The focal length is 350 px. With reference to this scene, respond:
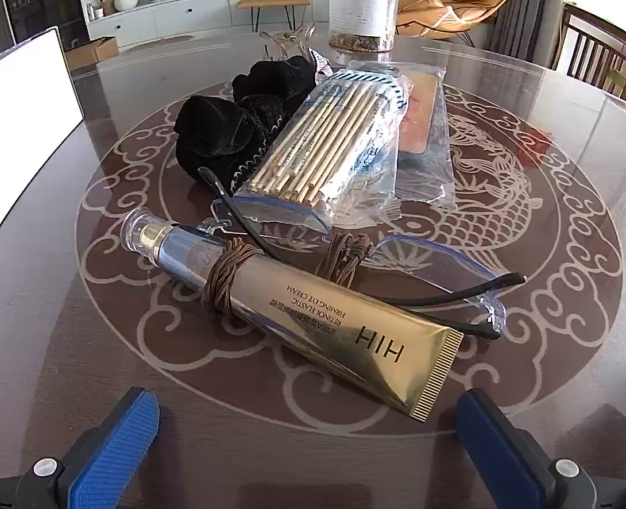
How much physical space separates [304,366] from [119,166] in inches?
7.36

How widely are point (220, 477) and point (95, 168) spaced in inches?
8.62

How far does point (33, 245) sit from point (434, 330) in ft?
0.717

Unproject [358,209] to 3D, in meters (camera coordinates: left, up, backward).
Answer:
(-0.022, 0.021, -0.168)

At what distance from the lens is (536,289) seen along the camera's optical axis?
148mm

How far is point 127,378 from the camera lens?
11.6 centimetres

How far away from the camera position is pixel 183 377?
0.388ft

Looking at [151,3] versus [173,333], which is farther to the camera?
[151,3]

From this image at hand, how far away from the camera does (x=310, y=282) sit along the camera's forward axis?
123 mm

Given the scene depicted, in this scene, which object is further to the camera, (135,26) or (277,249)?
(135,26)

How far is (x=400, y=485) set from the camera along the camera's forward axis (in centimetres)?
9.4

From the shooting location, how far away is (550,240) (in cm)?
17.1

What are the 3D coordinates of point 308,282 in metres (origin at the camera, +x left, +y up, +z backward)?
(0.002, -0.010, -0.123)

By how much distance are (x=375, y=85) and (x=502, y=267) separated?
0.135 meters

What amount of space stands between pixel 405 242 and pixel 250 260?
0.077 m

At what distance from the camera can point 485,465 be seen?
0.264ft

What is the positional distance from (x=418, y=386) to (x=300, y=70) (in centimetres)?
18.6

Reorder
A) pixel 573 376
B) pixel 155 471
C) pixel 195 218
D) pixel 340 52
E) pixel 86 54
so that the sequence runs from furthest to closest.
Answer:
1. pixel 86 54
2. pixel 340 52
3. pixel 195 218
4. pixel 573 376
5. pixel 155 471

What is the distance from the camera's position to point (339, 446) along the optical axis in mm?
103

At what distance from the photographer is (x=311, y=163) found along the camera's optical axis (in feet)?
0.572

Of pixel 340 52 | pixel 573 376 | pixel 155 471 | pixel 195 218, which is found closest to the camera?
pixel 155 471

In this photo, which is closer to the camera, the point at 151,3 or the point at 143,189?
the point at 143,189

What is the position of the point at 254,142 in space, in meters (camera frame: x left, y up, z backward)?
(0.032, 0.062, -0.186)
